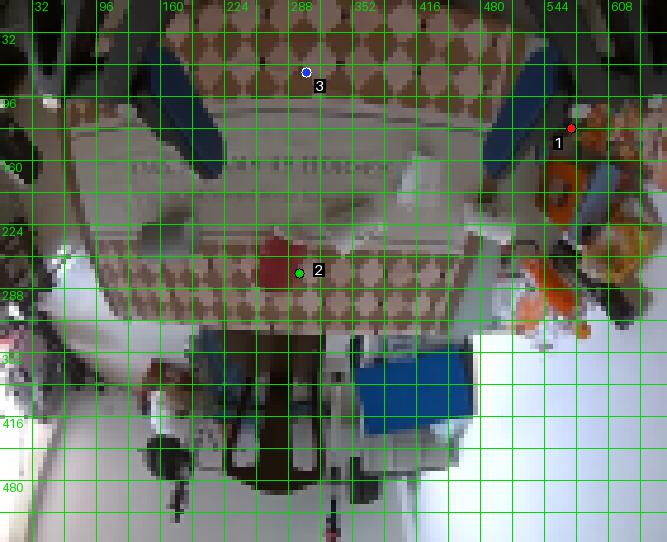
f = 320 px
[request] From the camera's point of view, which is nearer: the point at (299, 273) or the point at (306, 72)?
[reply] the point at (306, 72)
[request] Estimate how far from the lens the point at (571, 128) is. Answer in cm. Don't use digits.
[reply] forty-two centimetres
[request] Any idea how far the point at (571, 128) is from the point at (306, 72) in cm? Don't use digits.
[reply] forty-nine centimetres
